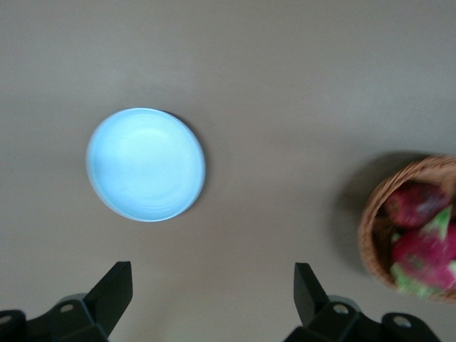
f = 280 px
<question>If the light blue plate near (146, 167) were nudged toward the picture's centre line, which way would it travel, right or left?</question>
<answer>Right.</answer>
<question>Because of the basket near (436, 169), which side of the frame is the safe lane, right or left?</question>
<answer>Left.</answer>
